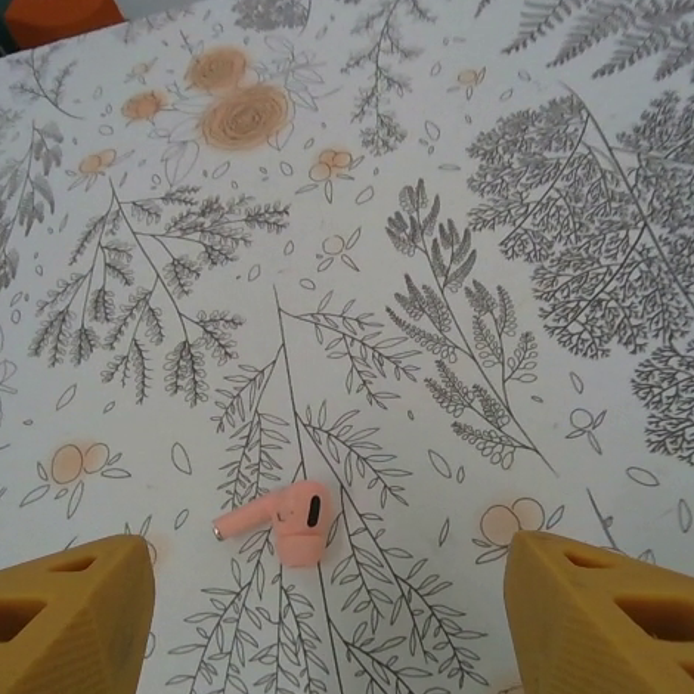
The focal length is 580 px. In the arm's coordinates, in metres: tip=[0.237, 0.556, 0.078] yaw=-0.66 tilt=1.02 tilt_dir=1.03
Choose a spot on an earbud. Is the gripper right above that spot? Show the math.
Earbud: at (297, 508)
Where the gripper would land: (378, 612)
Offset right in the image ≈ -0.017 m
Offset up in the image ≈ 0.024 m
Image right, in the arm's axes = (cos(yaw), sin(yaw)) = (cos(-0.66), sin(-0.66)) = (0.790, -0.613)
Image up, in the arm's axes = (-sin(yaw), cos(yaw)) = (0.613, 0.790)
Move = offset right × image right + offset up × image up = -0.017 × (0.790, -0.613) + 0.024 × (0.613, 0.790) = (0.001, 0.029) m
Target = tip + move = (0.237, 0.556) + (0.001, 0.029) = (0.238, 0.585) m
Length of the move = √(0.001² + 0.029²) = 0.029 m
Lined up (within 0.02 m)? 0.029 ≥ 0.02, so no
